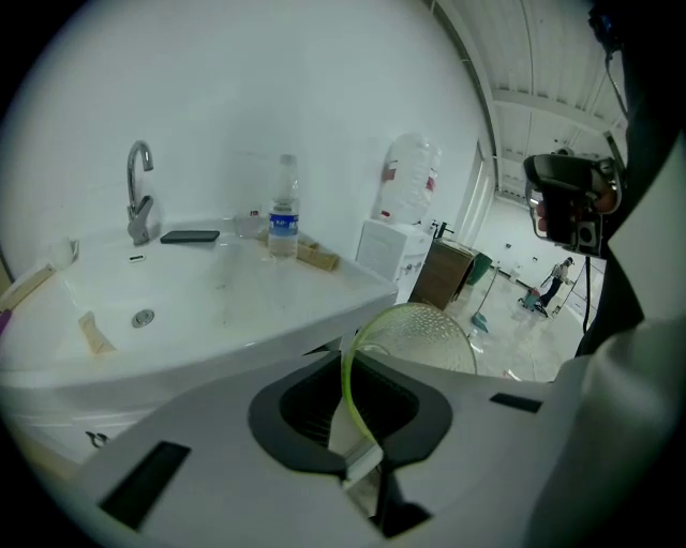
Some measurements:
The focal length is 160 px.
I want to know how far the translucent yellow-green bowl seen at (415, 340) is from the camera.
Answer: I'd say 127 mm.
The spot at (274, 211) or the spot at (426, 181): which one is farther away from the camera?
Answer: The spot at (426, 181), it's more distant.
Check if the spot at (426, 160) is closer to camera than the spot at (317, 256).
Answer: Nope.
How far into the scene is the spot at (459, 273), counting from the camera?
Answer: It's about 1235 mm away.
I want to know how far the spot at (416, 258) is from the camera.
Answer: 834 mm.
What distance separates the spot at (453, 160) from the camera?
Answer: Maybe 1264 mm.
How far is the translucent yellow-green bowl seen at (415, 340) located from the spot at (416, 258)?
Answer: Straight line: 795 mm.
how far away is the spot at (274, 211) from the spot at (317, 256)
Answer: Close to 140 mm.
